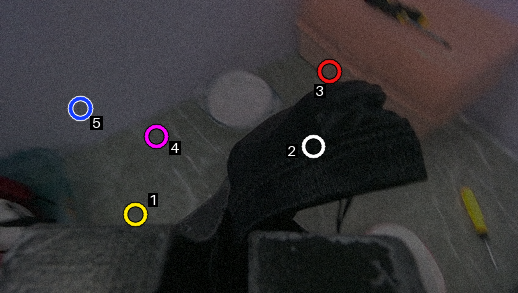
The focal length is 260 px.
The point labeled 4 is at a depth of 0.63 m.
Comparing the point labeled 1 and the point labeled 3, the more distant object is the point labeled 3.
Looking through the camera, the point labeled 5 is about 0.56 m away.
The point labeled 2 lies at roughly 0.08 m from the camera.
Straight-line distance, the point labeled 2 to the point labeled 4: 0.61 m.
